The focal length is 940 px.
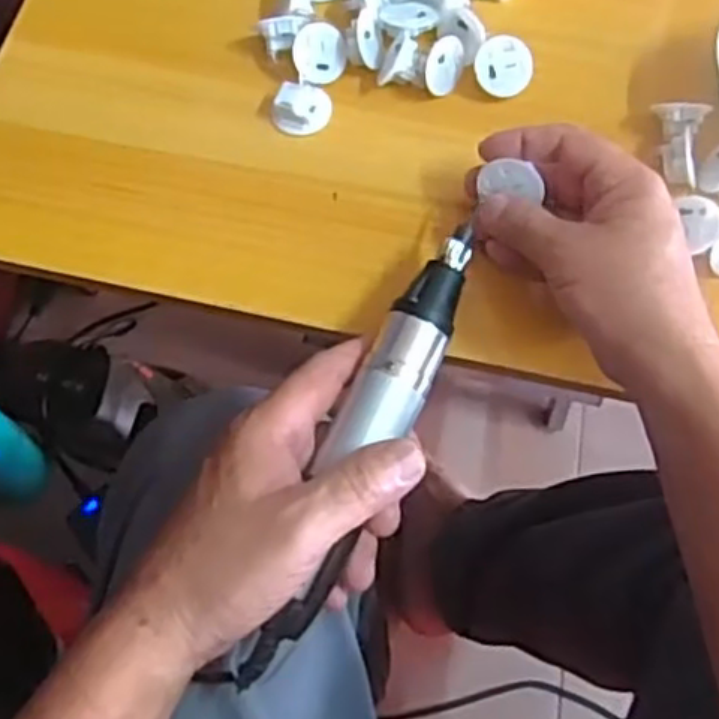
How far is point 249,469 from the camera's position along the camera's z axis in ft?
1.287

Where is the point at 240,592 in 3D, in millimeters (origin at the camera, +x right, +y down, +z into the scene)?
(-44, 83, 376)

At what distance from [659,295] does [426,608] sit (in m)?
0.482

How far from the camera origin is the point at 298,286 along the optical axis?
47.8 centimetres

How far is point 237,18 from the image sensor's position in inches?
20.51

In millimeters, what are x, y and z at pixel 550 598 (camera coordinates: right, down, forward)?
(126, 150, 654)

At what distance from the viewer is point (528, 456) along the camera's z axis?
3.124 feet

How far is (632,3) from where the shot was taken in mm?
537

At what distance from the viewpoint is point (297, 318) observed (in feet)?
1.549

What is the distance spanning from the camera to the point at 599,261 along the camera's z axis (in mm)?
405

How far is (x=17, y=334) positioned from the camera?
0.952 meters

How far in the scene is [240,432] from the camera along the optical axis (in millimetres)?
401

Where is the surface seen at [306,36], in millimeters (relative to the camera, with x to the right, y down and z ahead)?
(-29, -179, 495)
